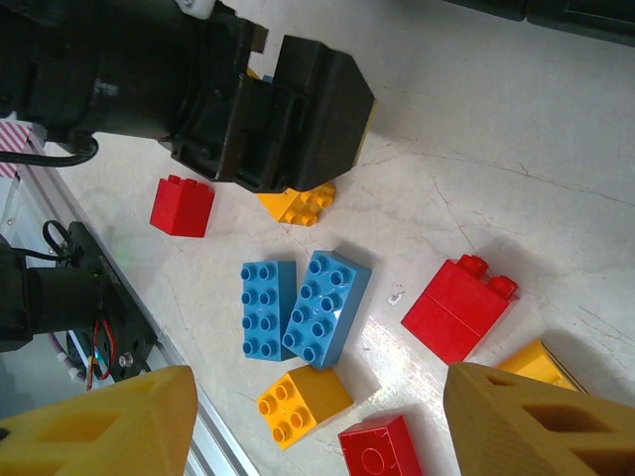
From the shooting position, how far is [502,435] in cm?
6.7

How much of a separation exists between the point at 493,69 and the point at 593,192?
3.06 inches

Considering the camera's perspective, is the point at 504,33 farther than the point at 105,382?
No

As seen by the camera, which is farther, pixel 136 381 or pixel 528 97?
pixel 528 97

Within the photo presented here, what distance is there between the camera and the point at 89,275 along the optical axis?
386 mm

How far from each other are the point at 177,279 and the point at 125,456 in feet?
0.955

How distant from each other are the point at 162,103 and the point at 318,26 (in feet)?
0.535

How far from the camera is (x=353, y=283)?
21.8 centimetres

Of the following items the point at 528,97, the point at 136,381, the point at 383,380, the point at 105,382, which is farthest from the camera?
the point at 105,382

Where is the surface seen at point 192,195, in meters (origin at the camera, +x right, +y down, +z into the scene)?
(-0.092, -0.033, 0.299)

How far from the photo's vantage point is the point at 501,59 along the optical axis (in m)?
0.195

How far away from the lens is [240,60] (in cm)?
14.0

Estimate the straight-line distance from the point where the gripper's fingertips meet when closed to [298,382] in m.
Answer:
0.130

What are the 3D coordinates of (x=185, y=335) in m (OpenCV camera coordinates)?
(-0.108, 0.081, 0.328)

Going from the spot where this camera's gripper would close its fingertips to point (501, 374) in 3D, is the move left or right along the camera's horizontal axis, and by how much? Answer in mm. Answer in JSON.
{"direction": "right", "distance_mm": 38}

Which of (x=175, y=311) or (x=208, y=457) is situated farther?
(x=175, y=311)

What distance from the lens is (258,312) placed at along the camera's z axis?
255mm

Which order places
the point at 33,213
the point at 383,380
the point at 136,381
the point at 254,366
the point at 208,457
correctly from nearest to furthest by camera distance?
the point at 136,381
the point at 383,380
the point at 254,366
the point at 208,457
the point at 33,213

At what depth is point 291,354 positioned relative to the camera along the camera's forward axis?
0.819ft

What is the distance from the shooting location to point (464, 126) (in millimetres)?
204

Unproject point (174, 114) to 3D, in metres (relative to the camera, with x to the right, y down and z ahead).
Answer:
(-0.054, -0.049, 0.151)

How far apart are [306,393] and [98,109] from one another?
0.547 feet

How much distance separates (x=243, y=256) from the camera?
293 mm

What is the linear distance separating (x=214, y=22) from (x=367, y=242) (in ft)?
0.458

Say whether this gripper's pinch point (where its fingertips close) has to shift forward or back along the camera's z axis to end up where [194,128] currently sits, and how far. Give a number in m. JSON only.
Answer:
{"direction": "forward", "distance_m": 0.066}

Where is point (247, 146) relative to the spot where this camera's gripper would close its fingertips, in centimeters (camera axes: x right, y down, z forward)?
(-2.8, -7.3, 6.8)

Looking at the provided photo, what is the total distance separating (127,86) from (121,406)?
0.107 metres
